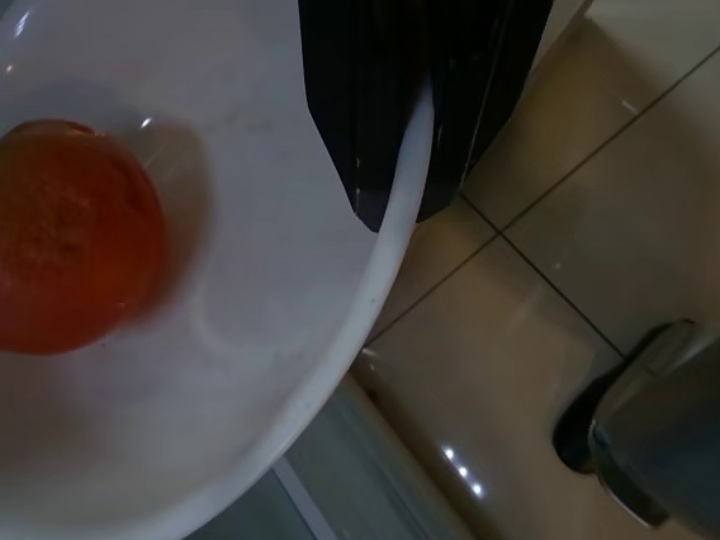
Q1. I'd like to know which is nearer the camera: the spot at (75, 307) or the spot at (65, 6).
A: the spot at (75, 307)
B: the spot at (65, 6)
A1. A

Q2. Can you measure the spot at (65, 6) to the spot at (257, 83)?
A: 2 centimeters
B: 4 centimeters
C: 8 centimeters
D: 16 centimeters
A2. C

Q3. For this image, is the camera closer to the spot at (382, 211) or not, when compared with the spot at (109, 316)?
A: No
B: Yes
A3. B

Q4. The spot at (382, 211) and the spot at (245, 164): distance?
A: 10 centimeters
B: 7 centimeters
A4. B

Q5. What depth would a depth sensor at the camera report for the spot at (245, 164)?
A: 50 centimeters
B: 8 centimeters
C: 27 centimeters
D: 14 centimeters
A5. D

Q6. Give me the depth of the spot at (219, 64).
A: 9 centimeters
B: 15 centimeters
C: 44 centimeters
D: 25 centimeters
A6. B

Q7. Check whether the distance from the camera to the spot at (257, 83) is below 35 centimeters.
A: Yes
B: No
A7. A

